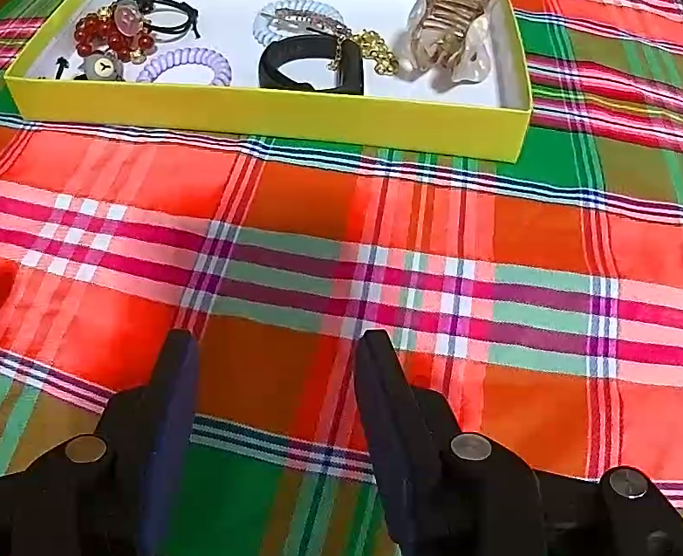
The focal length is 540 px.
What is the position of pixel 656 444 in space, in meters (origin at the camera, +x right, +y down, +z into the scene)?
(0.125, 0.068, 0.178)

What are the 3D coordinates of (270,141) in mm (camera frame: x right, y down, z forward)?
(-34, -67, 256)

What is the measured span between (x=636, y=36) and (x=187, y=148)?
31.5 centimetres

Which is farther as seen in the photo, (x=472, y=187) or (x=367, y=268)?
(x=472, y=187)

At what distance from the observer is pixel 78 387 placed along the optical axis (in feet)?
0.62

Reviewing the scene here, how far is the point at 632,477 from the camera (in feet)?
0.25

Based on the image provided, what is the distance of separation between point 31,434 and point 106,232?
0.10 meters

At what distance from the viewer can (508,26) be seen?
269 mm

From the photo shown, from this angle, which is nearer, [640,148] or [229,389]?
[229,389]

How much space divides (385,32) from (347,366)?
20.9 cm

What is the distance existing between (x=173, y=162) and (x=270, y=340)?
108mm

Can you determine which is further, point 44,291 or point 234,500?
point 44,291

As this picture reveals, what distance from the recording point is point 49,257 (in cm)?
22.0

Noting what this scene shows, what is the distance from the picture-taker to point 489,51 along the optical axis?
29.5cm

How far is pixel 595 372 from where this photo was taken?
0.639 feet

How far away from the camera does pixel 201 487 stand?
0.17m

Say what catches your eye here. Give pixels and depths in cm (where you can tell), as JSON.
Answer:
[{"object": "pale blue spiral tie", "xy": [267, 24]}, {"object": "purple spiral hair tie", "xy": [186, 58]}, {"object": "red bead bracelet", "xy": [100, 33]}, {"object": "shallow yellow box", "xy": [269, 120], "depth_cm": 24.5}, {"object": "black band", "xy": [312, 68]}]

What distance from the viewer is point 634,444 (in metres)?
0.18
